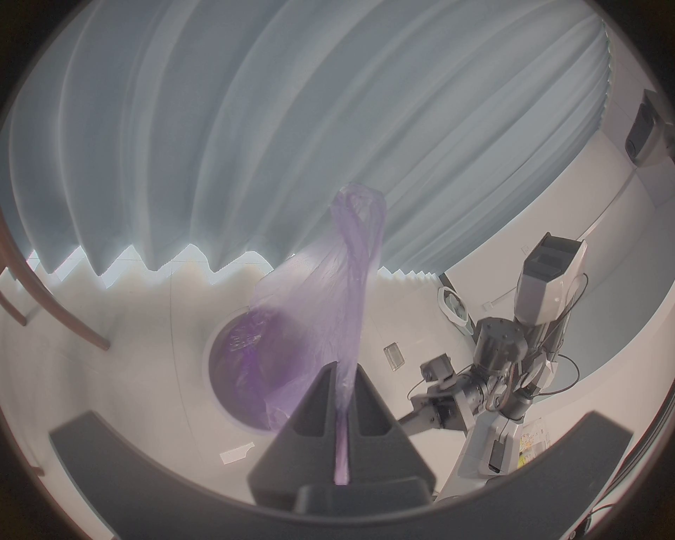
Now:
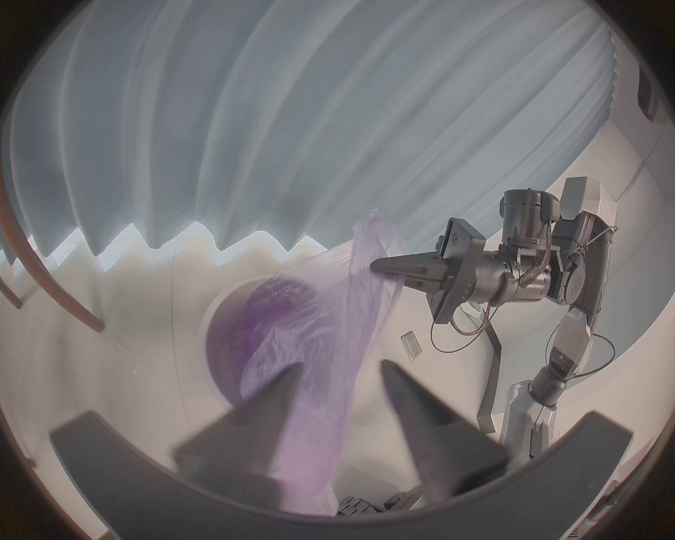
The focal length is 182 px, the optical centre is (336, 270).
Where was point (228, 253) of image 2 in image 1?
[221, 274]
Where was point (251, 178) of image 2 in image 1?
[242, 209]
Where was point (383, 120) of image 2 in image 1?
[363, 154]
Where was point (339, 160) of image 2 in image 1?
[322, 192]
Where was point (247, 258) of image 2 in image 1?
[239, 278]
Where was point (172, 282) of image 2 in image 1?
[171, 302]
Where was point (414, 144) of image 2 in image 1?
[395, 171]
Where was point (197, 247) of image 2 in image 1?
[193, 267]
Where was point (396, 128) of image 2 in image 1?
[377, 157]
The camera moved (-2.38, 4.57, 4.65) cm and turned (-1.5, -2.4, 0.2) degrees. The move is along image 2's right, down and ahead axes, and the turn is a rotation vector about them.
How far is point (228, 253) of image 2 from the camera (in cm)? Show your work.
Same point in image 1: (221, 274)
Lens distortion: too large to triangulate
Depth ≈ 48.1 cm
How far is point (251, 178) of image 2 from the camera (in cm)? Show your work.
Same point in image 1: (242, 209)
Lens distortion: too large to triangulate
Depth ≈ 33.5 cm
